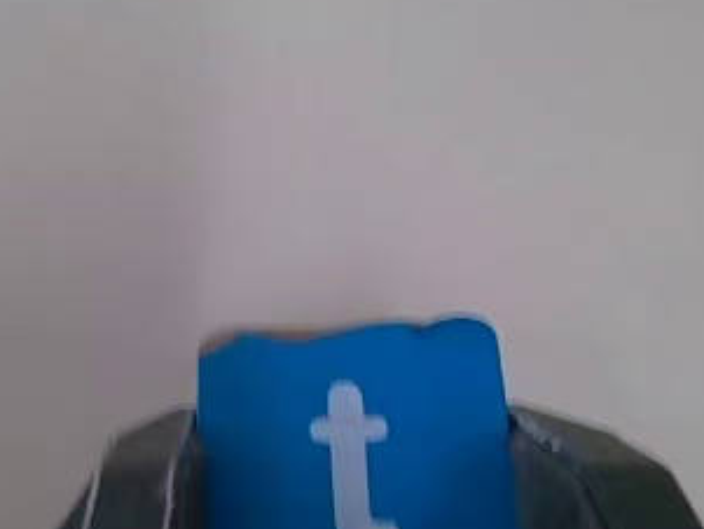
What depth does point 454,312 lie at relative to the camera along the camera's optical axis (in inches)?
5.01

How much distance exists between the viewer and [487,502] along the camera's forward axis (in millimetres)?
94

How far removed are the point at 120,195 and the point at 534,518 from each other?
72mm

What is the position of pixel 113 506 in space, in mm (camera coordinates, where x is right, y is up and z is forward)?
(-19, -20, 71)

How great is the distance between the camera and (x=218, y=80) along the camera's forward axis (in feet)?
0.46

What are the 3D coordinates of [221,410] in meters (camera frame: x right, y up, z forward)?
(-0.014, -0.016, 0.098)

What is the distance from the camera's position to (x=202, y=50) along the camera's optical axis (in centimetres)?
14.2

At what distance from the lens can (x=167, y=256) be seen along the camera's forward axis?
12.5 centimetres

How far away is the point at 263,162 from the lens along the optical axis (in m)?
0.14

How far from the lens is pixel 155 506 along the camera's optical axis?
72 millimetres

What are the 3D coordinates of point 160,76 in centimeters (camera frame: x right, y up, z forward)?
(-2.9, 2.8, 13.9)

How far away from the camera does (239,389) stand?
9.9cm

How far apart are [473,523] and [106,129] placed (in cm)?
7.7

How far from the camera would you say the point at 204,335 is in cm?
12.0
